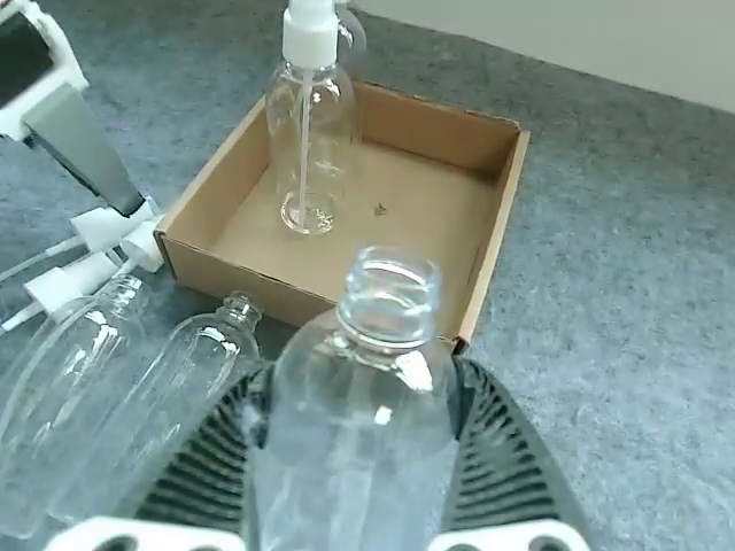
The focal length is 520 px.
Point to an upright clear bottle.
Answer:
(368,436)

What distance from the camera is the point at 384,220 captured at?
1.008ft

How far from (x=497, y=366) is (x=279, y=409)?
6.67 inches

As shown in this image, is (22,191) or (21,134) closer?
(21,134)

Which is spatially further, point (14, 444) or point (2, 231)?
point (2, 231)

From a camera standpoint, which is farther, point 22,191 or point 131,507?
point 22,191

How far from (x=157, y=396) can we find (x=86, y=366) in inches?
1.43

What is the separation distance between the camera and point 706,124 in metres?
0.390

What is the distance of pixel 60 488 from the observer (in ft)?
0.693

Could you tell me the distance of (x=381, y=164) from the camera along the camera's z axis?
1.096ft

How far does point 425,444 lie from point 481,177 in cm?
25.0

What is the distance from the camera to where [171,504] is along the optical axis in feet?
0.262

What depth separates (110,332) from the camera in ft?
0.751

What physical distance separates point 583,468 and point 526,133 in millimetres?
183

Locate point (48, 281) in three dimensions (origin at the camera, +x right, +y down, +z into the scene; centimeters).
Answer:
(-15.6, 0.3, 24.5)

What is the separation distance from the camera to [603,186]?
342 mm

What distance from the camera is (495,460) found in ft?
0.299

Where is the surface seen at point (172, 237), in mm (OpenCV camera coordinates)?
(-96, -18, 241)
